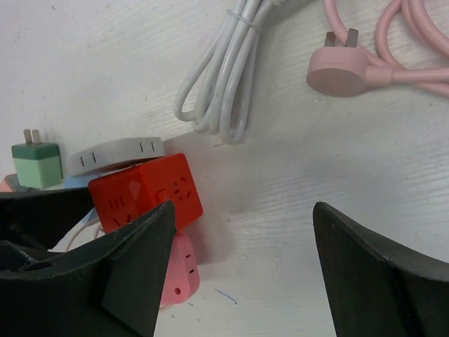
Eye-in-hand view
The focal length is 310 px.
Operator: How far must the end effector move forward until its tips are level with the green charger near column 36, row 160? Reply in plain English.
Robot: To be level with the green charger near column 36, row 160, the gripper must still advance 12.5 cm.
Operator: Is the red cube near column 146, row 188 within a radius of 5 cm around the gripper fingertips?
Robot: No
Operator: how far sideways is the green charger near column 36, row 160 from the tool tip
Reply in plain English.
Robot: Laterally, the green charger near column 36, row 160 lies away from the gripper tips by 21.1 cm left.
